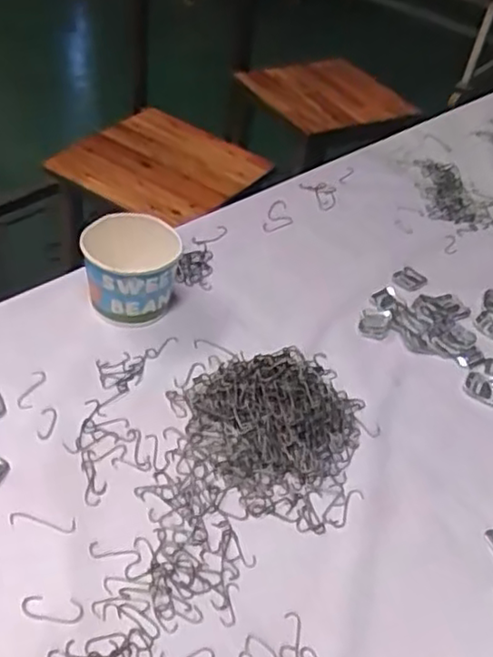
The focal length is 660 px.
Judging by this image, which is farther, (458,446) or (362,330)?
(362,330)

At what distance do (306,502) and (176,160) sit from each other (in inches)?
32.33

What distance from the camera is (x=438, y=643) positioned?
46.1cm

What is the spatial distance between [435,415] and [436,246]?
10.20 inches

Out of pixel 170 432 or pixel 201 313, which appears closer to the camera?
pixel 170 432

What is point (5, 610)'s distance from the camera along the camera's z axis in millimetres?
426

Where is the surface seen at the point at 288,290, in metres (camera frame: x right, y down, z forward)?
(0.043, -0.039, 0.708)

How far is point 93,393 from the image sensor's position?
57.7 centimetres

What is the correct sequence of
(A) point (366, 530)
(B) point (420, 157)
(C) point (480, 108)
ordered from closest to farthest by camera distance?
(A) point (366, 530), (B) point (420, 157), (C) point (480, 108)

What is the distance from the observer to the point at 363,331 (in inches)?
26.81

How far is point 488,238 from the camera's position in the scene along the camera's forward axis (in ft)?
2.72

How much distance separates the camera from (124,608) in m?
0.45

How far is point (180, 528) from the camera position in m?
0.50

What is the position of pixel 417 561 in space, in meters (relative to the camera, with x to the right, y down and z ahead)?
(0.130, 0.178, 0.508)

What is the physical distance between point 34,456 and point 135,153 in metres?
0.79

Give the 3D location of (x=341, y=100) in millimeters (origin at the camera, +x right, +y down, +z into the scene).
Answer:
(189, -460, 1398)

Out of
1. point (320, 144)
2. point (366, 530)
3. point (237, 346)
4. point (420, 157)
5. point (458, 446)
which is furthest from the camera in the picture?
point (320, 144)

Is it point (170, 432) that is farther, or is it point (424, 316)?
point (424, 316)

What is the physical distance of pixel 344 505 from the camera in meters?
0.53

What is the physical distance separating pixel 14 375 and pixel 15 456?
8.7cm

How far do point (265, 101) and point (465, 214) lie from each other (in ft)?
2.17

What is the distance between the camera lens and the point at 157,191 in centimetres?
112.8

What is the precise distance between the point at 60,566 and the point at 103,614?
4.7cm
